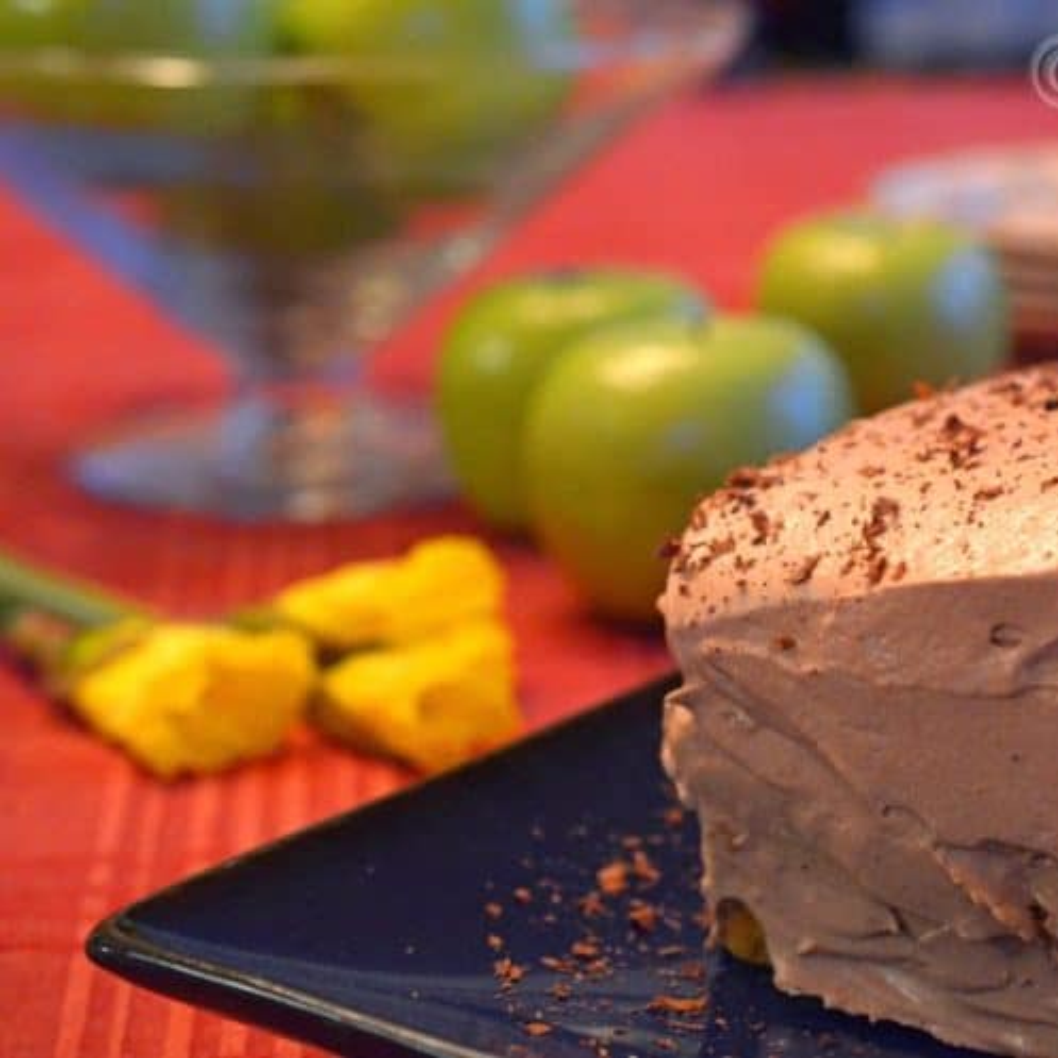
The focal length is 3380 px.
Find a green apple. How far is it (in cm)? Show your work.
Position in the image: (663, 439)
Opposite edges: (535, 533), (807, 328)
Apparent span = √((807 − 535)² + (533 − 328)²) = 341 px
True span ≈ 8.1 cm
Distance from the camera = focal length × true span ÷ apparent span = 3380 × 8.1 ÷ 341 = 80.3 cm
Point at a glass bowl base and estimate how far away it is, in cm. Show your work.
Position in the image: (273, 463)
Opposite edges: (73, 467), (439, 458)
Apparent span = √((439 − 73)² + (467 − 458)²) = 366 px
True span ≈ 10.0 cm
Distance from the camera = focal length × true span ÷ apparent span = 3380 × 10.0 ÷ 366 = 92.3 cm
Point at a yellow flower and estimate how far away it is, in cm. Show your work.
Position in the image: (194, 695)
Opposite edges: (71, 703), (311, 684)
Apparent span = √((311 − 71)² + (703 − 684)²) = 241 px
True span ≈ 5.3 cm
Distance from the camera = focal length × true span ÷ apparent span = 3380 × 5.3 ÷ 241 = 74.3 cm
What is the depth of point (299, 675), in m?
0.753
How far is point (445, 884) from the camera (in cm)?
66.5
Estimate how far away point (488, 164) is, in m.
0.887
